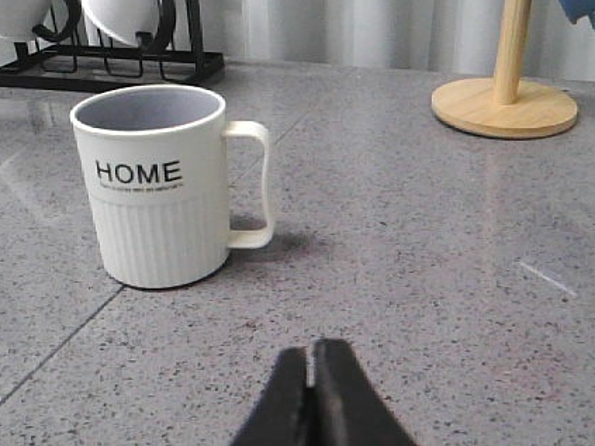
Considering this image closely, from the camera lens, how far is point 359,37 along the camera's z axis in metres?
0.803

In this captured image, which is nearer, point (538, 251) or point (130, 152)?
point (130, 152)

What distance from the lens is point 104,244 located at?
0.394 meters

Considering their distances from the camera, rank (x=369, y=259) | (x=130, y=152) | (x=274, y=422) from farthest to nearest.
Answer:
(x=369, y=259) → (x=130, y=152) → (x=274, y=422)

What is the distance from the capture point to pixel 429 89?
70.4 cm

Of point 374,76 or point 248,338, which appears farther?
point 374,76

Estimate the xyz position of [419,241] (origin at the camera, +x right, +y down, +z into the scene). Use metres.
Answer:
(0.078, 0.012, 0.438)

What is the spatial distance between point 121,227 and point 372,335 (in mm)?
146

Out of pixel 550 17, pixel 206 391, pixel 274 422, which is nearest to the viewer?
pixel 274 422

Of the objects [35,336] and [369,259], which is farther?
[369,259]

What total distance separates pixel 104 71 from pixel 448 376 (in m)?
0.589

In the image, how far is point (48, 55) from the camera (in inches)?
32.33

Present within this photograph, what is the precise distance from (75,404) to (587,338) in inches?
9.81

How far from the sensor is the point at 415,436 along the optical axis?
0.296 metres

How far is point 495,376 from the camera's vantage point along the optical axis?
327mm

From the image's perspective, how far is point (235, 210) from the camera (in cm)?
48.3

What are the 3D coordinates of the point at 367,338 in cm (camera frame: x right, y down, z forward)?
(3.6, 5.9, 35.4)

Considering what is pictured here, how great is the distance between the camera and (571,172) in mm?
520

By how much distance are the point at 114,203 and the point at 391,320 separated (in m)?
0.159

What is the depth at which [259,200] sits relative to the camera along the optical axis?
495mm

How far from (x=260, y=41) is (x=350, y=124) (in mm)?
264

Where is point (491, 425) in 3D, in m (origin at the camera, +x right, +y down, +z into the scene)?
(0.083, 0.087, 0.301)
